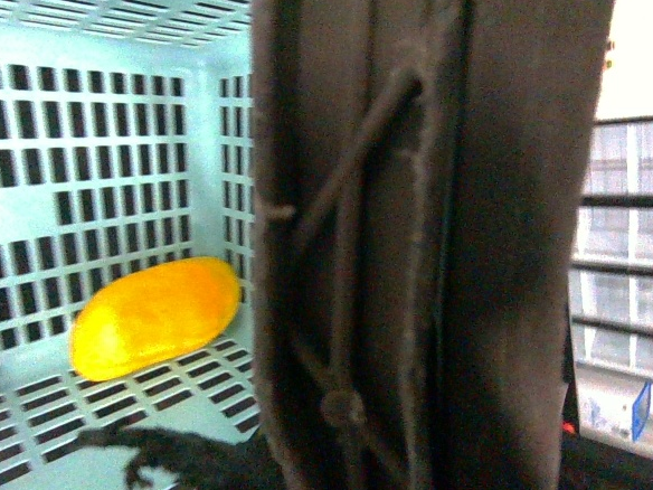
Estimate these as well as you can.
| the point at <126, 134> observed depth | 295 millimetres |
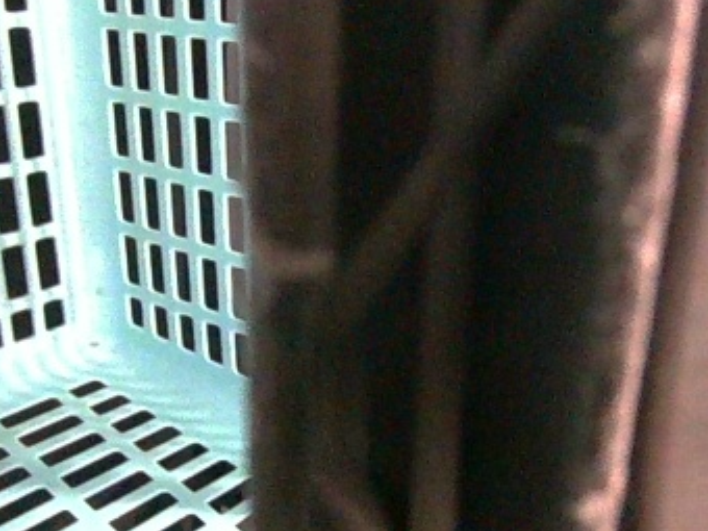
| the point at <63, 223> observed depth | 362 millimetres |
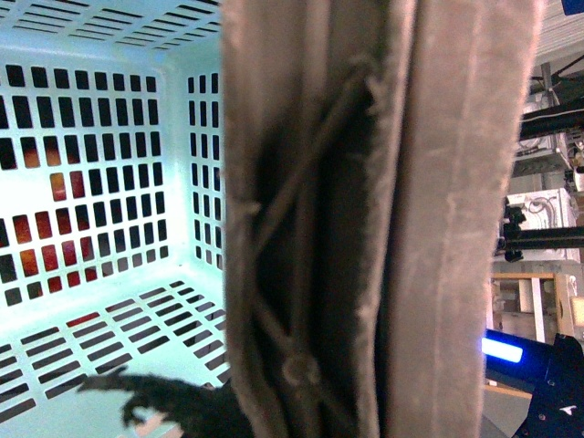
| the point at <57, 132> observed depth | 265 millimetres |
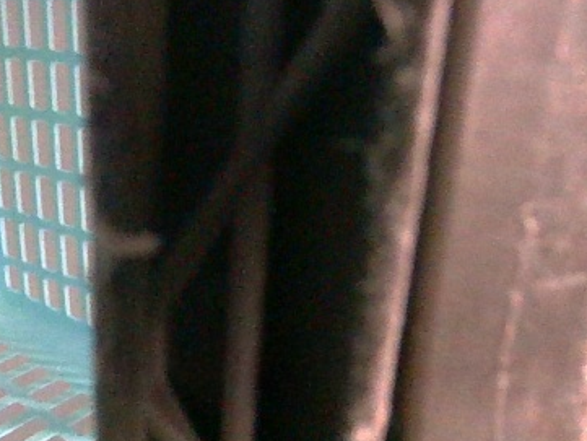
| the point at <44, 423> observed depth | 269 millimetres |
